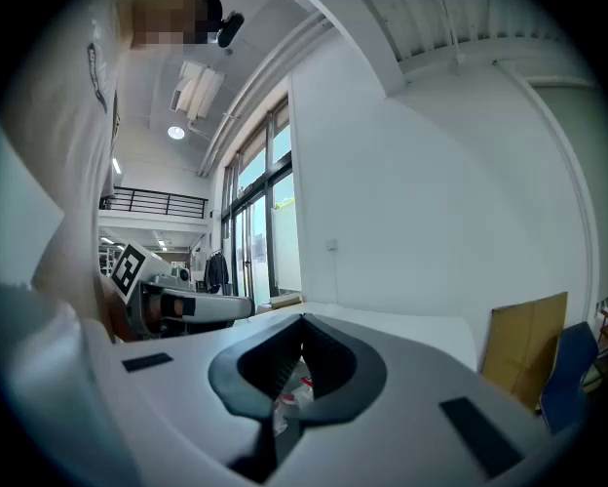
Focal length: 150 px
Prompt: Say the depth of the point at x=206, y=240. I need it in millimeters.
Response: 3699 millimeters or so.

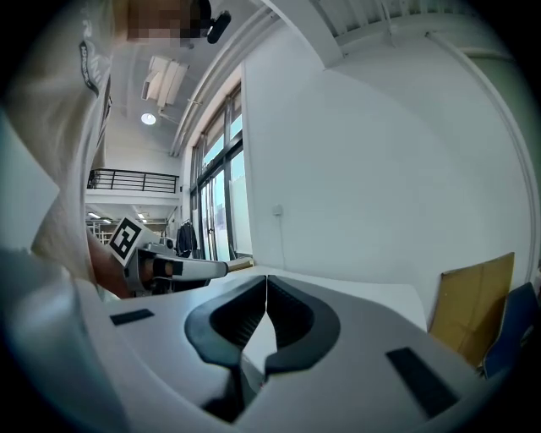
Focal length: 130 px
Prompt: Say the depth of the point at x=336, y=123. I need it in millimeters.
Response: 669 millimeters or so.

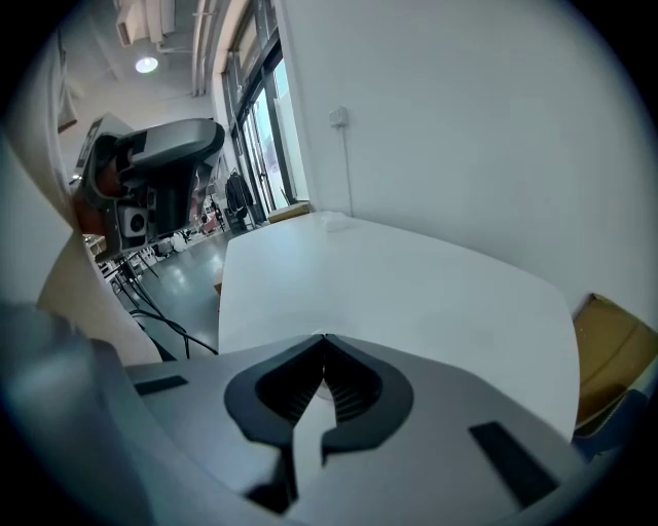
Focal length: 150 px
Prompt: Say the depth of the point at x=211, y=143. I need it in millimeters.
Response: 85 millimeters or so.

